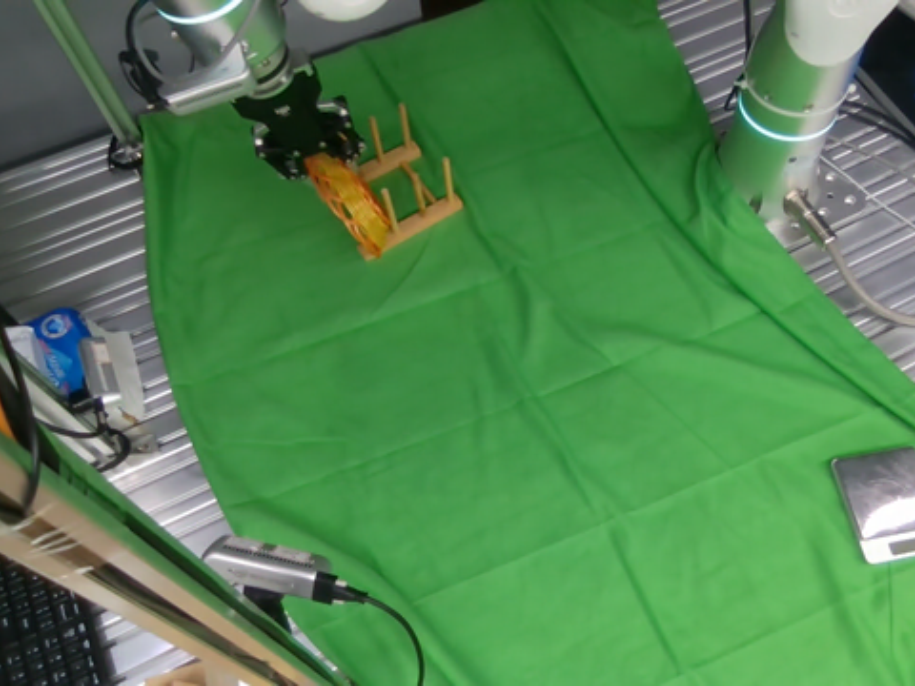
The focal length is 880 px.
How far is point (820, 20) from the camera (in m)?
0.91
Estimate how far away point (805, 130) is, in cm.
106.6
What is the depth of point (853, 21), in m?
0.91
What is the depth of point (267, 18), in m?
0.83
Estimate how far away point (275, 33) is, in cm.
84.7
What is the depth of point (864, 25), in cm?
92.1
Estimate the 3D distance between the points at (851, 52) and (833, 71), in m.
0.03
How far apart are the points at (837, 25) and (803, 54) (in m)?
0.05
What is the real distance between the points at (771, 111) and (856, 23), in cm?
15.6
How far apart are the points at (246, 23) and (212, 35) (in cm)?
3.2
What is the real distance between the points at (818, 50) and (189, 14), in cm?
63.3
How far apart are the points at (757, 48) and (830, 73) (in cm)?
9.0
